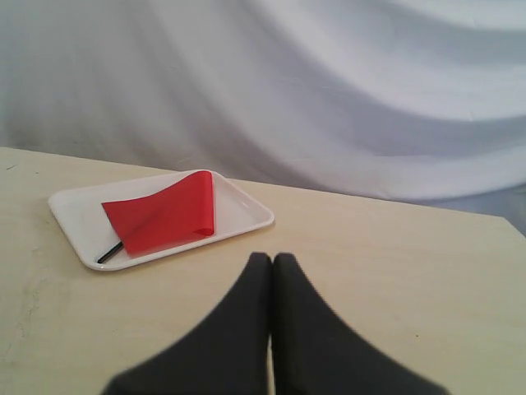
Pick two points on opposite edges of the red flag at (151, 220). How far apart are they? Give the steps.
Actual size ≈ 13.3 cm
Endpoints: (116, 232), (213, 200)
Size in pixels = sqrt((213 - 116)^2 + (232 - 200)^2) = 102 px
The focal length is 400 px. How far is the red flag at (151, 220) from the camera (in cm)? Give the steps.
Distance = focal length * actual size / size in pixels = 400 * 13.3 / 102 = 52.2 cm
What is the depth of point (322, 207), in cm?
65.7
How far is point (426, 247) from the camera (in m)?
0.590
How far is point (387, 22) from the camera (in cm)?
112.5
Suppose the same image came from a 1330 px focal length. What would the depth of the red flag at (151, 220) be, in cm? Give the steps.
Distance = focal length * actual size / size in pixels = 1330 * 13.3 / 102 = 173.4 cm
